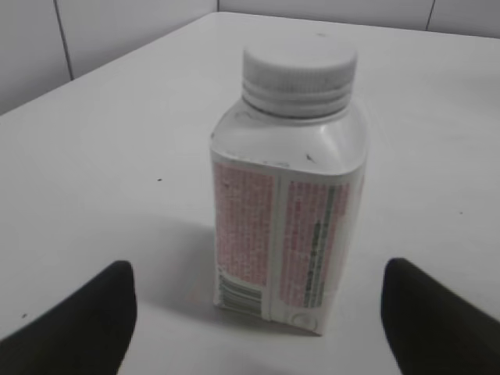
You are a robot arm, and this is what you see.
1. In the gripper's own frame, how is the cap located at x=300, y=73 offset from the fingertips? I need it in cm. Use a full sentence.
The TCP reaches the cap located at x=300, y=73 after a tool-frame translation of 1.5 cm right, 6.1 cm up and 4.0 cm forward.
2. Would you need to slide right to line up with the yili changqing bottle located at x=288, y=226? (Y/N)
Y
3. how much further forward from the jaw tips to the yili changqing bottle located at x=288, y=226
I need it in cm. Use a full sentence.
To be level with the yili changqing bottle located at x=288, y=226, the gripper must still advance 3.7 cm.
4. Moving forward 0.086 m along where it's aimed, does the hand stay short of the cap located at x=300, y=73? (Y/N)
N
